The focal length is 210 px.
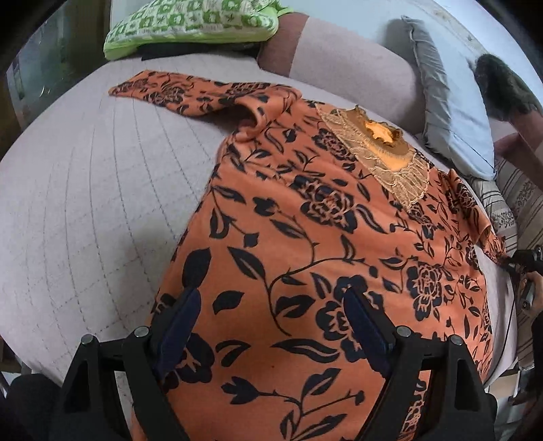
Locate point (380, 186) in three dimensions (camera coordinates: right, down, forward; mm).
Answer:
(157, -66, 263)

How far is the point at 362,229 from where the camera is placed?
208 mm

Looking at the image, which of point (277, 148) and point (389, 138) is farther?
point (389, 138)

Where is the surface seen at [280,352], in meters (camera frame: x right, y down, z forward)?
(0.006, 0.075, 0.116)

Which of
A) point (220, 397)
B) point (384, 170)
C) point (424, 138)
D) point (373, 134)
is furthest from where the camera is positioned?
point (424, 138)

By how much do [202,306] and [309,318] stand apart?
2.84 inches

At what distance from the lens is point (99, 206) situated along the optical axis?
14.9cm

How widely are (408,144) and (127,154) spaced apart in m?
0.514

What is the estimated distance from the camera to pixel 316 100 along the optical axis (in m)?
0.374

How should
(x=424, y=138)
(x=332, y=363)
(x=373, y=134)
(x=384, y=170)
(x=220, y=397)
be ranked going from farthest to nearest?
1. (x=424, y=138)
2. (x=373, y=134)
3. (x=384, y=170)
4. (x=332, y=363)
5. (x=220, y=397)

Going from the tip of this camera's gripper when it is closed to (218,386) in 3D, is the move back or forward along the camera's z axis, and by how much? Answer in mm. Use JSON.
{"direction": "back", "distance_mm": 34}

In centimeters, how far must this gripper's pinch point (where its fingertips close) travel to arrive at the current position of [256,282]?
1.3

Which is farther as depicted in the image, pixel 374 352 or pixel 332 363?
pixel 332 363

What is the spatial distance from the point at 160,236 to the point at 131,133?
0.169 meters

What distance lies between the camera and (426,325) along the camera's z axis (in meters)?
0.159

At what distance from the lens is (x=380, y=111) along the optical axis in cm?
47.8

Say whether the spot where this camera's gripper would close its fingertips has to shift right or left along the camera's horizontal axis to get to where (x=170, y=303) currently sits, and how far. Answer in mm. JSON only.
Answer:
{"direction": "left", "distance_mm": 64}

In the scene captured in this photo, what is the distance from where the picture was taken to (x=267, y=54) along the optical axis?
423 millimetres

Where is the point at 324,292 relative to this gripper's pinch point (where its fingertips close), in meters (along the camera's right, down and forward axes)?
(0.040, 0.010, 0.017)

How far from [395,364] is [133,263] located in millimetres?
173

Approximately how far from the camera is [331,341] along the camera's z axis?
127 mm

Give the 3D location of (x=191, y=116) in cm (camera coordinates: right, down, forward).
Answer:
(-11.0, -16.2, 24.3)

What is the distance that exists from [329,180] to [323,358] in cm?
18.7

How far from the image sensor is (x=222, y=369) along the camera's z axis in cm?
10.3

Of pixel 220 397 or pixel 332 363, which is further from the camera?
pixel 332 363

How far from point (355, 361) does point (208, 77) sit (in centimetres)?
50.4

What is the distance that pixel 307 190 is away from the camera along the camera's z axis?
0.210 meters
